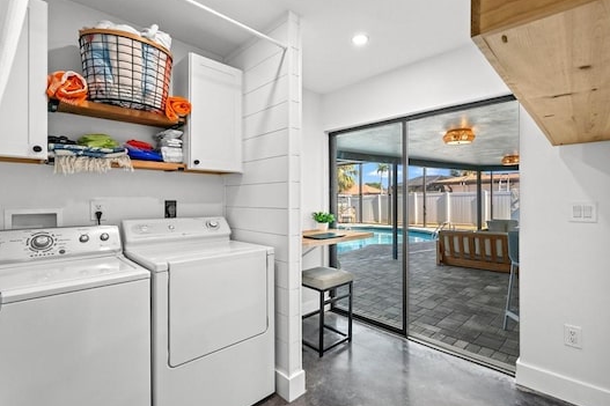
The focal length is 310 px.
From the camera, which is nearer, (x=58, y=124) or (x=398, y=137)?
(x=58, y=124)

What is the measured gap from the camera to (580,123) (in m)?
1.32

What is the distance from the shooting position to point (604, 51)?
660 millimetres

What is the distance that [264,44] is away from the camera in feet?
7.46

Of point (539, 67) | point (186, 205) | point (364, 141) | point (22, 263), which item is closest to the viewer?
point (539, 67)

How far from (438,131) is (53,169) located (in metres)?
3.56

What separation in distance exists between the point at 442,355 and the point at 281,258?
1.61 metres

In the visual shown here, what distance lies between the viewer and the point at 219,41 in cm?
246

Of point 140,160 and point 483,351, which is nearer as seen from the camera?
point 140,160

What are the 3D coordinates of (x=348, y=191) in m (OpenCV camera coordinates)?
(0.56, -0.15, 3.80)

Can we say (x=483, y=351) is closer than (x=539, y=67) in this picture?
No

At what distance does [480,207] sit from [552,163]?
222cm

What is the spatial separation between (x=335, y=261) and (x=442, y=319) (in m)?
1.29

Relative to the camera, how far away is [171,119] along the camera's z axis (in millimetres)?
2081

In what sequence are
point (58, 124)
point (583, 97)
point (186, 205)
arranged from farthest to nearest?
point (186, 205), point (58, 124), point (583, 97)

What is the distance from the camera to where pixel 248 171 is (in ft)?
7.97

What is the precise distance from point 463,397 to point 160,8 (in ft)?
10.6

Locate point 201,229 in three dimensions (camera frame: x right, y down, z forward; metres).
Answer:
(-0.77, 0.20, 2.40)

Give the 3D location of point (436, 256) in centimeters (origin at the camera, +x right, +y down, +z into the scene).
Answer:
(231, 92, 524)

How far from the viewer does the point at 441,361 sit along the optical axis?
2414 mm

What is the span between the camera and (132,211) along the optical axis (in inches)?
88.1

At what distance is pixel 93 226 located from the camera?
2.02 metres

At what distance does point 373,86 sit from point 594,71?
8.01 ft
